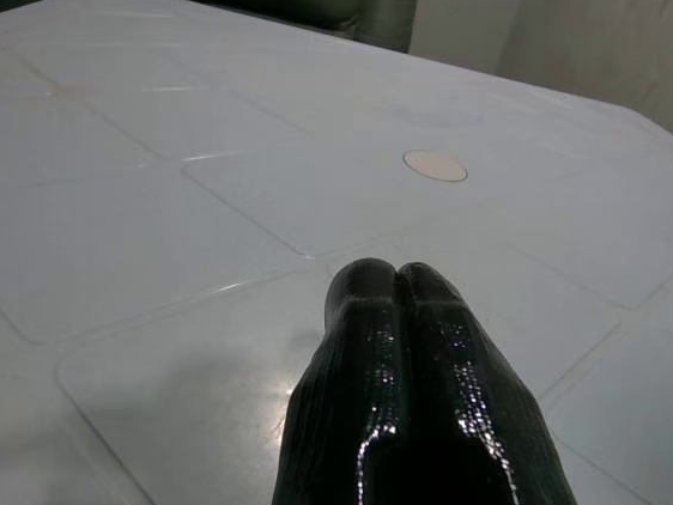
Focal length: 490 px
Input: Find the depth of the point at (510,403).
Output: 6.2 centimetres
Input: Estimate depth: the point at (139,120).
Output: 29.6 centimetres
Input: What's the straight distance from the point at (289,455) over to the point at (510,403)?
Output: 3.0 centimetres
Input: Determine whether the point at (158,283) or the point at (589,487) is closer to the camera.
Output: the point at (589,487)
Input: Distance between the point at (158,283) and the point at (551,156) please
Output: 36.2 centimetres
